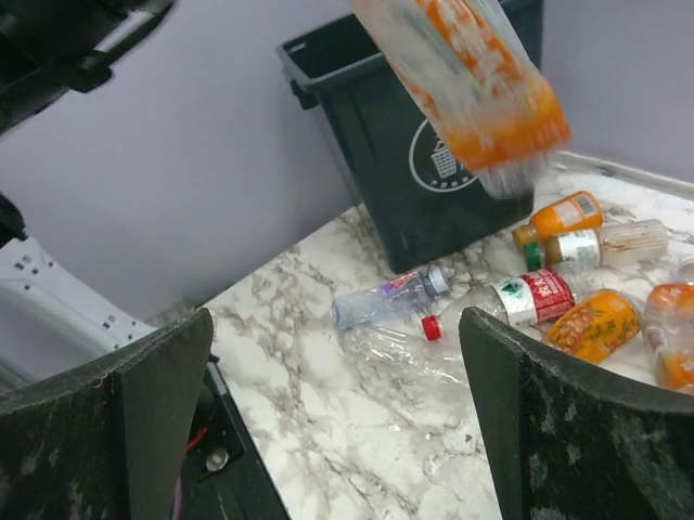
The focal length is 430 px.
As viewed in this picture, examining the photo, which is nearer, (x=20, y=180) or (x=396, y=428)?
(x=396, y=428)

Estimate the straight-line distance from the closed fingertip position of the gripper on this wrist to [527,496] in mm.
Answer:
79

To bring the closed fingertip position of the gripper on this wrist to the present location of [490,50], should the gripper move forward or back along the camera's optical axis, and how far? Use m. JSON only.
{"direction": "forward", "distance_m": 0.080}

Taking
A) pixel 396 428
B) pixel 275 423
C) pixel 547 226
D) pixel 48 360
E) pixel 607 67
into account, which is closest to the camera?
pixel 396 428

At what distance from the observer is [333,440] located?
0.523m

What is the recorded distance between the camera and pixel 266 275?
81.6 cm

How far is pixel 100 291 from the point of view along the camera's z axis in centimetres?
75.0

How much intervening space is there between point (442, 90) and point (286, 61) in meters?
0.388

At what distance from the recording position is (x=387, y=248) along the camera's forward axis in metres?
0.653

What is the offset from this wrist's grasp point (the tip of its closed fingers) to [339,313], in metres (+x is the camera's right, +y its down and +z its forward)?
(-0.010, 0.055, 0.481)

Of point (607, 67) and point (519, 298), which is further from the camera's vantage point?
point (607, 67)

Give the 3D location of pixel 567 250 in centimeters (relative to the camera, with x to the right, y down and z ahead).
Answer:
(29.1, -1.7, 56.5)

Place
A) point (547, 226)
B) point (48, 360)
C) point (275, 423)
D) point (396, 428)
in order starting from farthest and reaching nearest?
point (48, 360) → point (547, 226) → point (275, 423) → point (396, 428)

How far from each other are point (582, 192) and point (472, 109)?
1.481 feet

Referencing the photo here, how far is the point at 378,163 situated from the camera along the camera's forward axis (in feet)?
1.798

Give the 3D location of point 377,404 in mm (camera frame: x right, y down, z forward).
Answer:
(35, 180, 541)

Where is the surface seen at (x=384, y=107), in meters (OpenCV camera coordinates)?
(0.040, -0.184, 0.502)

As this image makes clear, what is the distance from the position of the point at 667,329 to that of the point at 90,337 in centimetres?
62.6

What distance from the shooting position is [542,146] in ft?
0.816

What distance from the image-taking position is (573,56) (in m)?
0.700

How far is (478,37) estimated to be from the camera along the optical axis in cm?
22.6

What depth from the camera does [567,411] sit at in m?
0.074

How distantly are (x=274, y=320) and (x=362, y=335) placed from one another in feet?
0.554

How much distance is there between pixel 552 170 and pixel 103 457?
32.88 inches

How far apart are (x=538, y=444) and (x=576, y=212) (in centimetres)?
59.7

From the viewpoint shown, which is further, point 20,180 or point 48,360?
point 48,360

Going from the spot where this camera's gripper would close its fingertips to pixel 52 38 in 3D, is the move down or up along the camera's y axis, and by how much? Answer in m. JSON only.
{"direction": "up", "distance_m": 0.137}
